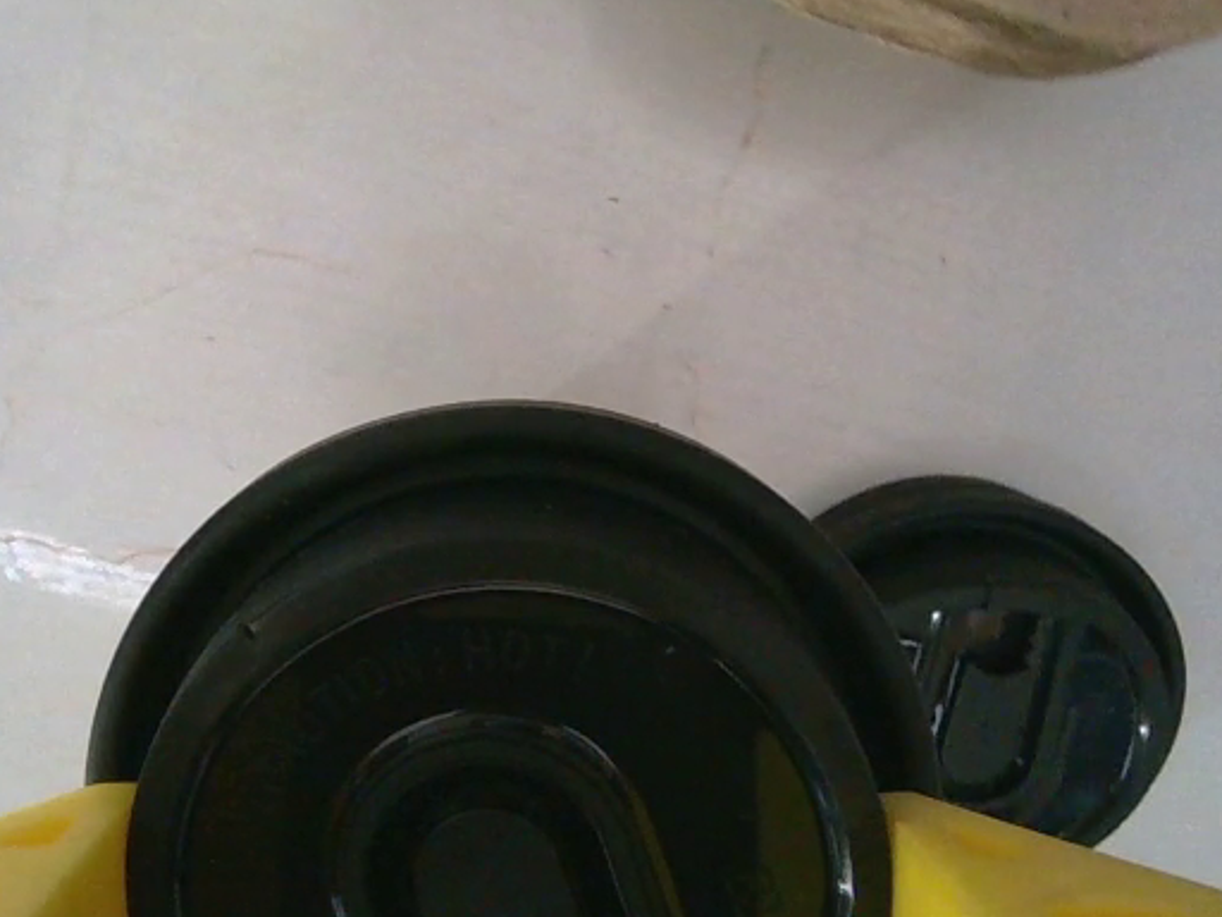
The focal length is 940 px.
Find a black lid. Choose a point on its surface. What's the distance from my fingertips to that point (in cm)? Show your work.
Where the fingertips would meet: pixel (512, 842), depth ≈ 9.4 cm
Black lid: pixel (1037, 631), depth ≈ 17.7 cm
Ahead = object depth - fingertip depth = 17.7 - 9.4 = 8.3 cm
Right of the fingertips ≈ 10.1 cm
Down from the fingertips ≈ -1.0 cm
Total distance = sqrt(ahead^2 + right^2 + down^2) = sqrt(8.3^2 + 10.1^2 + (-1.0)^2) = 13.1 cm
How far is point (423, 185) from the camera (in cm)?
19.0
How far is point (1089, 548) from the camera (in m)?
0.18
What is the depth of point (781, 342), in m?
0.20
